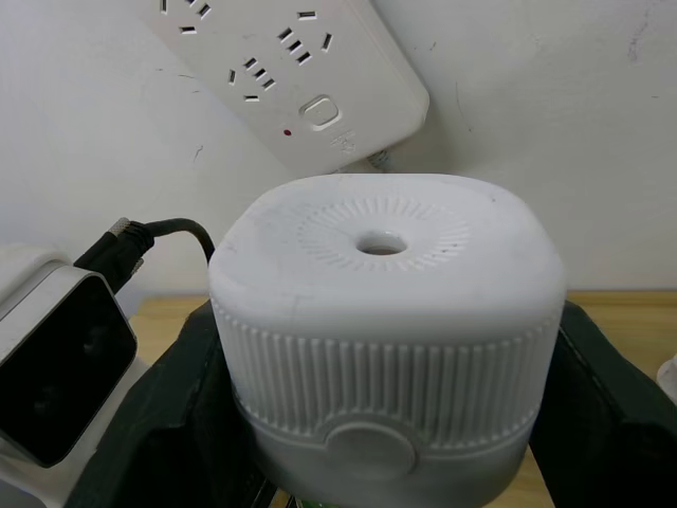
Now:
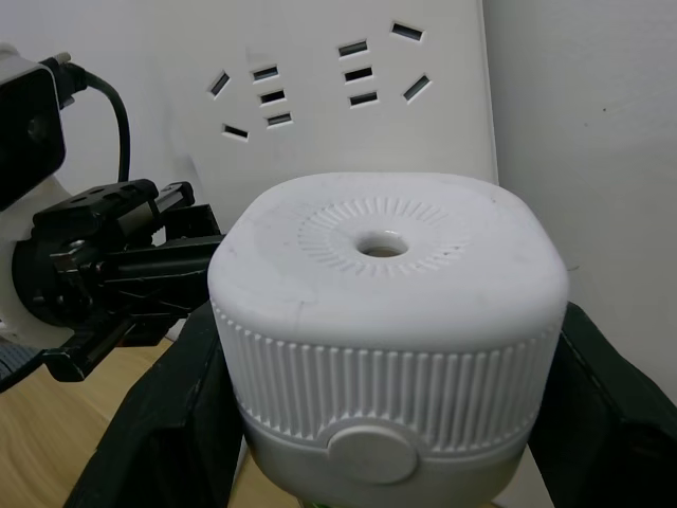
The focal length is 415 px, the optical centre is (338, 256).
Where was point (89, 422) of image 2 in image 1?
hidden
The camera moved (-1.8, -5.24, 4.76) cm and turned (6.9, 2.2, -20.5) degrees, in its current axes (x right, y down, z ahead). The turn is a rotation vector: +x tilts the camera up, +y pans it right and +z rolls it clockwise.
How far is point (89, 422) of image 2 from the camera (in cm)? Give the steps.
In image 1: hidden, so can't triangulate
Estimated depth ~ 40.4 cm
